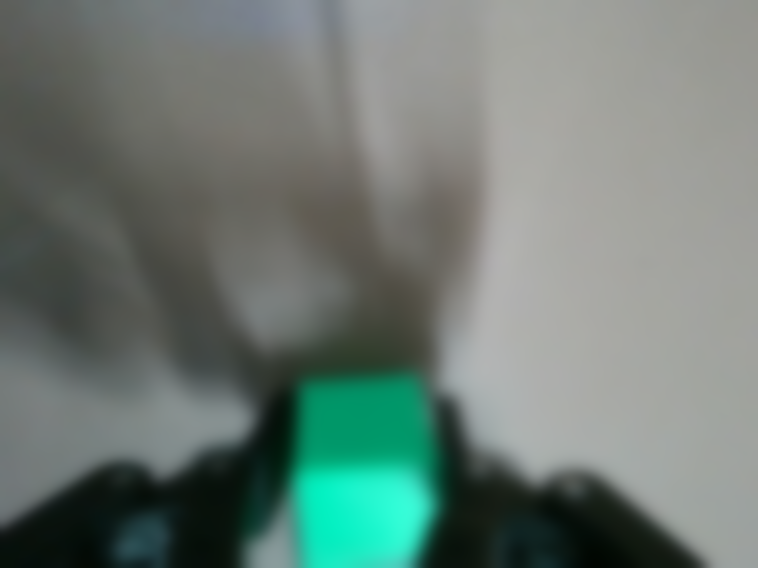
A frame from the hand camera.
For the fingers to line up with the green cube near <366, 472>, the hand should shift 0.4 cm to the right.
